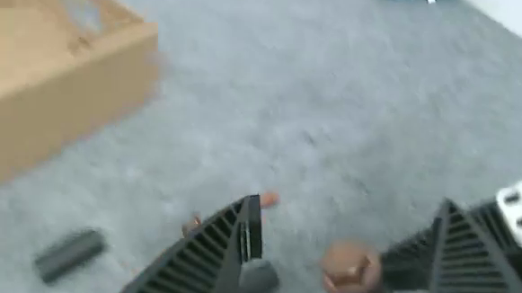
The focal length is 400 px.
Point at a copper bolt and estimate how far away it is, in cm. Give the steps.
Location: (350, 263)
Opposite edges: (322, 270), (381, 270)
Apparent span = 381 - 322 = 59 px
Real span ≈ 1.9 cm
Distance from the camera = focal length × real span / apparent span = 400 × 1.9 / 59 = 12.9 cm
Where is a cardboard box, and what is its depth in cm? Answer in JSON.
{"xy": [78, 61], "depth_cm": 26.1}
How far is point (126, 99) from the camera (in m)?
0.32
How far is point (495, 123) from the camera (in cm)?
44.9
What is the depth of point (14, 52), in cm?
34.5
